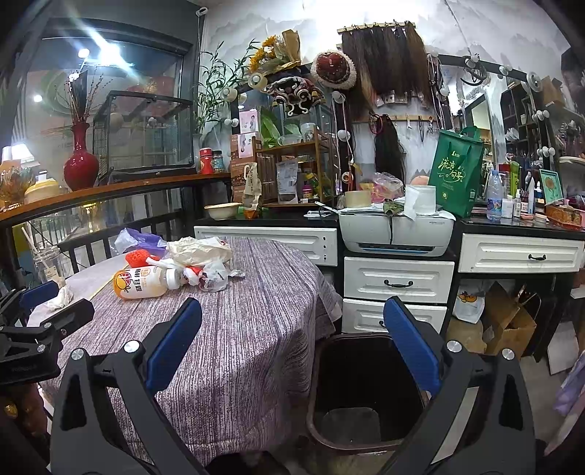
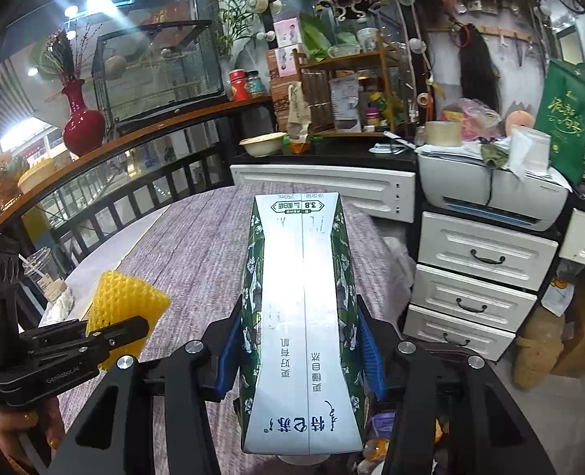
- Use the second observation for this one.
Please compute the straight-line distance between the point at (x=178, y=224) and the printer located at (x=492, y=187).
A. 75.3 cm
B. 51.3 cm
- A.
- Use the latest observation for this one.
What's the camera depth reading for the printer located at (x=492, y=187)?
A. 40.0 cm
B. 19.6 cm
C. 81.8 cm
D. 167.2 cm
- A.
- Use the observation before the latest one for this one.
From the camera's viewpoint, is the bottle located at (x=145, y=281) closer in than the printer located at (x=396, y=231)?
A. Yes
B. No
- A.
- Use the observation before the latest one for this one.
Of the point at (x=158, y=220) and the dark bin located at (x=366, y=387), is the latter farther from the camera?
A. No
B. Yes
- A.
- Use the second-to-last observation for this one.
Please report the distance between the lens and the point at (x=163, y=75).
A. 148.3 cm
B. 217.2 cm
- A.
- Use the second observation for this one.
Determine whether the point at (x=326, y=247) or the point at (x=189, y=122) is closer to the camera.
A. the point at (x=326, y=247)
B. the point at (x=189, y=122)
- A.
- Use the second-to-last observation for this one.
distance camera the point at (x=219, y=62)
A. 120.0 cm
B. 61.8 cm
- A.
